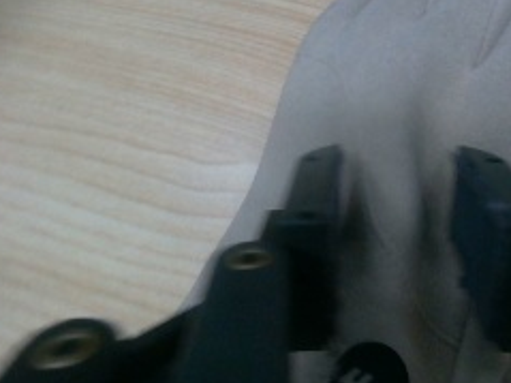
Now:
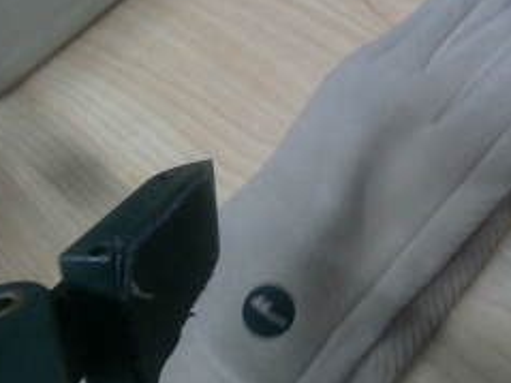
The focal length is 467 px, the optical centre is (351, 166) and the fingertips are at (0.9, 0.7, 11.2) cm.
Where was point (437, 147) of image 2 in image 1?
[493, 94]
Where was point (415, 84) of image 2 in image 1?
[432, 26]
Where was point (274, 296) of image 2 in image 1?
[371, 364]
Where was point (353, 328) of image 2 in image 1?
[475, 363]
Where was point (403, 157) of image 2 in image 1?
[452, 118]
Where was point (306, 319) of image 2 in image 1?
[422, 375]
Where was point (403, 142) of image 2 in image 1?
[446, 99]
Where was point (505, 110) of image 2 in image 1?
out of view
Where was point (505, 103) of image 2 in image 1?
out of view
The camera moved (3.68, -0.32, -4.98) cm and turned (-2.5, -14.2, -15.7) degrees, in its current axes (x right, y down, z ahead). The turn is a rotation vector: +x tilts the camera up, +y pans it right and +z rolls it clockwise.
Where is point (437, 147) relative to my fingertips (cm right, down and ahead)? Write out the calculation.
Same point in image 1: (493, 94)
Lens distortion: small
Corrected for the turn = (493, 94) rotated by (2.5, 14.2, 15.7) degrees = (653, 127)
Shift in x = 653 - 437 = 216 px
Pixels from centre = 653 - 351 = 302 px
Depth = (focal length * move right - pixels from centre * move ahead) / shift = (467 * 3.68 - 302 * (-4.98)) / 216 = (1718.56 - (-1503.96)) / 216 = 3222.52 / 216 = 14.9 cm
Right of the camera = (x - centre x) * depth / focal length = (437 - 351) * 14.9 / 467 = 2.7 cm
Down from the camera = (y - centre y) * depth / focal length = (147 - 166) * 14.9 / 467 = -0.6 cm
Offset = (right, down, depth) - fingertips = (2.7, -0.6, 14.9) - (0.9, 0.7, 11.2) = (1.8, -1.3, 3.7) cm
Is that point where the fingertips would close? no
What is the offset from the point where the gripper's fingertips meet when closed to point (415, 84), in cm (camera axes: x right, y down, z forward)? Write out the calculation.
Same point in image 1: (432, 26)
Lens distortion: small
Corrected for the turn = (432, 26) rotated by (2.5, 14.2, 15.7) degrees = (603, 37)
Shift in x = 603 - 415 = 188 px
Pixels from centre = 603 - 351 = 252 px
Depth = (focal length * move right - pixels from centre * move ahead) / shift = (467 * 3.68 - 252 * (-4.98)) / 188 = (1718.56 - (-1254.96)) / 188 = 2973.52 / 188 = 15.8 cm
Right of the camera = (x - centre x) * depth / focal length = (415 - 351) * 15.8 / 467 = 2.2 cm
Down from the camera = (y - centre y) * depth / focal length = (84 - 166) * 15.8 / 467 = -2.8 cm
Offset = (right, down, depth) - fingertips = (2.2, -2.8, 15.8) - (0.9, 0.7, 11.2) = (1.3, -3.5, 4.6) cm
Is that point where the fingertips would close? no
